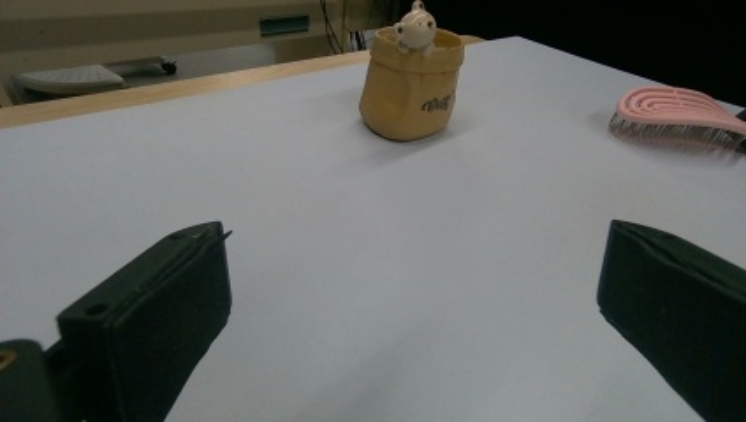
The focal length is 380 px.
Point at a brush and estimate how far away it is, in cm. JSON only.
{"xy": [669, 116], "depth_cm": 35.0}
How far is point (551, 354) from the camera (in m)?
0.18
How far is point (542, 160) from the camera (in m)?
0.33
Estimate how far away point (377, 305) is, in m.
0.19
